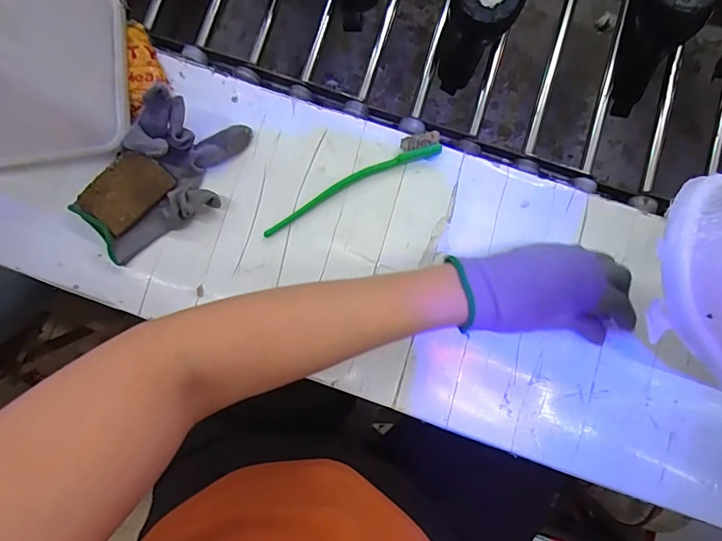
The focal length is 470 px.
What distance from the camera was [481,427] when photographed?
386 millimetres

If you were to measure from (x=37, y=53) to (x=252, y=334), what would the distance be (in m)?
0.254

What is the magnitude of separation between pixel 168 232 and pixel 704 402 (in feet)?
1.567

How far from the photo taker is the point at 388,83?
63.8cm

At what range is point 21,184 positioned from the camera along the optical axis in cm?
42.3

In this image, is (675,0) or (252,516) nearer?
(252,516)

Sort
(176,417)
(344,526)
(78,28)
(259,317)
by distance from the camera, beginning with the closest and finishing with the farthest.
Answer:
(176,417)
(259,317)
(344,526)
(78,28)

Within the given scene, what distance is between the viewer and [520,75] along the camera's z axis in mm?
614

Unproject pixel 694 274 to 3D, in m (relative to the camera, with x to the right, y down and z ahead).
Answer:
(0.175, 0.002, 0.240)

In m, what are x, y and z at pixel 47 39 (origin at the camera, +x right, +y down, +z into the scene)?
(-0.220, -0.162, 0.335)

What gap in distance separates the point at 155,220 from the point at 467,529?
41.0 cm

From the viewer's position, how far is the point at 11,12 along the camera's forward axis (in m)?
0.304

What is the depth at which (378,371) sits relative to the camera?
15.65 inches

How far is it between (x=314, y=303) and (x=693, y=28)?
41.4 cm

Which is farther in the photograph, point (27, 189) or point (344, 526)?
point (27, 189)

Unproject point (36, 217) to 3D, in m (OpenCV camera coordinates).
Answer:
(-0.290, -0.048, 0.427)

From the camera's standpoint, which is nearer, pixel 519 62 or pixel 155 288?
pixel 155 288

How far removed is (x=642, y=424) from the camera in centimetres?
37.9

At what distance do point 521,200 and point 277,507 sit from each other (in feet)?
1.031

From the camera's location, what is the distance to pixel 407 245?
0.409 meters

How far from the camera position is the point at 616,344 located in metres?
0.388

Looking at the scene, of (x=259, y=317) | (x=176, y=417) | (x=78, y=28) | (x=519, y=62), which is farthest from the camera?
(x=519, y=62)

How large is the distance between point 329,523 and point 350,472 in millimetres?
57
